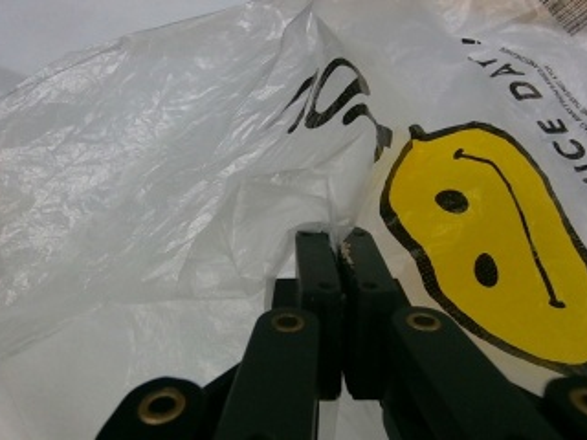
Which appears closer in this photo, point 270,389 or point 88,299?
point 270,389

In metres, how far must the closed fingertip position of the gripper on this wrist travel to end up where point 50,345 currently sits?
0.189

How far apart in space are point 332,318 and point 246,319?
125 mm

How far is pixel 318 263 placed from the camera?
3.51 inches

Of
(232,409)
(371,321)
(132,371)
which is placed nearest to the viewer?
(232,409)

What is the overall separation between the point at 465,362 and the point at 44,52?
399 millimetres

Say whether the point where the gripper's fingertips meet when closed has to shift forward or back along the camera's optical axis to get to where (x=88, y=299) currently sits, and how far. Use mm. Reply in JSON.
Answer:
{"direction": "forward", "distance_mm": 106}

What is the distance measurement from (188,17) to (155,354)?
25.0 cm

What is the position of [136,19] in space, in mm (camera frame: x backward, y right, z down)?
(-323, -128, -164)

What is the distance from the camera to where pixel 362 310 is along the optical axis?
0.076m

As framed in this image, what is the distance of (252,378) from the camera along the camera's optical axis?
0.057 metres

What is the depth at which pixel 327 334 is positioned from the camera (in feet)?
0.252

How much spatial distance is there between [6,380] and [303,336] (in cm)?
23.1

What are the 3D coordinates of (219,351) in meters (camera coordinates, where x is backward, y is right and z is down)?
(-0.194, -0.036, 0.064)

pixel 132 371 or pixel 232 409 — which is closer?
pixel 232 409

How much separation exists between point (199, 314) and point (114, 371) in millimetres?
54

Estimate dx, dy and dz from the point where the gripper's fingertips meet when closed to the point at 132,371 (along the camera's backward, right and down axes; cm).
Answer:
(-9.0, -9.0, 6.9)

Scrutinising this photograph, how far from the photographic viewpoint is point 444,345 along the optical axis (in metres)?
0.063

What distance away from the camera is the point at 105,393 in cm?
20.1

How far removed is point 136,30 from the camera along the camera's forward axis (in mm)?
316

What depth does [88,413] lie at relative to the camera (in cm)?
19.9

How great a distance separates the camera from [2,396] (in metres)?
0.213

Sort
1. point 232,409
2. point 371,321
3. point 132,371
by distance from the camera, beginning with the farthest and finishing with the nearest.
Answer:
point 132,371
point 371,321
point 232,409

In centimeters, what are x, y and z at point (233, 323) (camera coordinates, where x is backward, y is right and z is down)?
(-19.6, -2.9, 5.1)

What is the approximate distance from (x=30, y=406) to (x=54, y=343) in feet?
0.106
